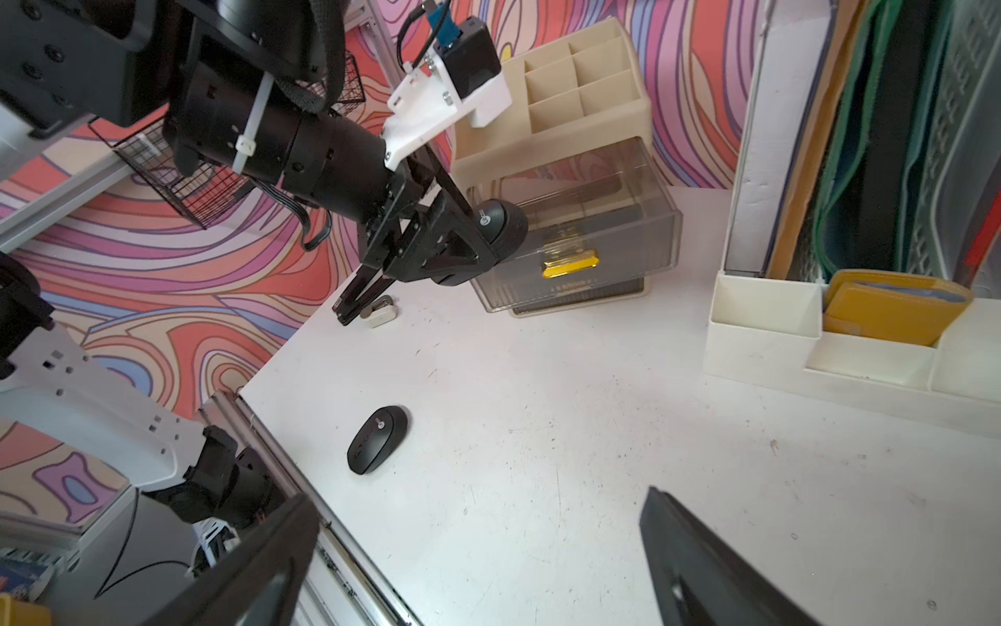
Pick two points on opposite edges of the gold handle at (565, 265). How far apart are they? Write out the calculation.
Real size ≈ 5.1 cm
Opposite edges: (542, 271), (597, 257)
Apparent size = √((597 - 542)² + (271 - 257)²) = 57 px
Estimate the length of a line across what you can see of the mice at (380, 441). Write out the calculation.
Real size ≈ 5.7 cm
Opposite edges: (362, 425), (391, 452)
Apparent size = √((391 - 362)² + (452 - 425)²) = 40 px
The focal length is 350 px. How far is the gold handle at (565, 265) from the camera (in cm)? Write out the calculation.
Depth = focal length × real size / apparent size = 350 × 5.1 / 57 = 31.3 cm
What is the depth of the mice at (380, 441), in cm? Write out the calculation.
Depth = focal length × real size / apparent size = 350 × 5.7 / 40 = 49.9 cm
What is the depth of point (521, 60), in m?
0.441
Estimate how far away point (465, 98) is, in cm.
22.7
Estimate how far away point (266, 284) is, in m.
0.736
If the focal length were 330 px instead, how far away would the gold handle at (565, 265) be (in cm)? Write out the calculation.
Depth = focal length × real size / apparent size = 330 × 5.1 / 57 = 29.5 cm
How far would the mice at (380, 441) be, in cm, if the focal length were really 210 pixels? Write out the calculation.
Depth = focal length × real size / apparent size = 210 × 5.7 / 40 = 29.9 cm
